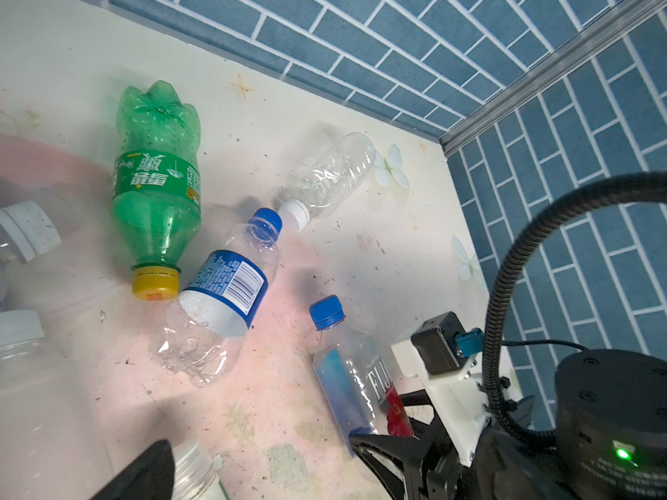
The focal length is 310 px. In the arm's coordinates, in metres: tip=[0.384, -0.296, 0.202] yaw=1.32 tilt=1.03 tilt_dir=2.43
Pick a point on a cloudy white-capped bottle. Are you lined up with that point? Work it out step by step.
Cloudy white-capped bottle: pixel (12, 400)
Spot straight below the gripper: (167, 433)
Error right in the picture ≈ -0.088 m
Error up in the picture ≈ 0.019 m
Picture right, in the arm's axes = (cos(yaw), sin(yaw)) = (cos(1.32), sin(1.32)) = (0.248, 0.969)
Picture up, in the arm's axes = (-sin(yaw), cos(yaw)) = (-0.969, 0.248)
Move = error right · picture right + error up · picture up = -0.088 · (0.248, 0.969) + 0.019 · (-0.969, 0.248) = (-0.040, -0.081) m
New position = tip + move = (0.384, -0.296) + (-0.040, -0.081) = (0.344, -0.377) m
Length of the move = √((-0.040)² + (-0.081)²) = 0.090 m
Lined up (within 0.02 m)? 0.090 ≥ 0.02, so no
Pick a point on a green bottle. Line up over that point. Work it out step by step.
Green bottle: pixel (156, 184)
Spot straight below the gripper: (167, 433)
Error right in the picture ≈ -0.049 m
Error up in the picture ≈ 0.152 m
Picture right, in the arm's axes = (cos(yaw), sin(yaw)) = (cos(1.32), sin(1.32)) = (0.248, 0.969)
Picture up, in the arm's axes = (-sin(yaw), cos(yaw)) = (-0.969, 0.248)
Move = error right · picture right + error up · picture up = -0.049 · (0.248, 0.969) + 0.152 · (-0.969, 0.248) = (-0.159, -0.010) m
New position = tip + move = (0.384, -0.296) + (-0.159, -0.010) = (0.225, -0.306) m
Length of the move = √((-0.159)² + (-0.010)²) = 0.159 m
Lined up to begin with (within 0.02 m)? 0.159 ≥ 0.02, so no
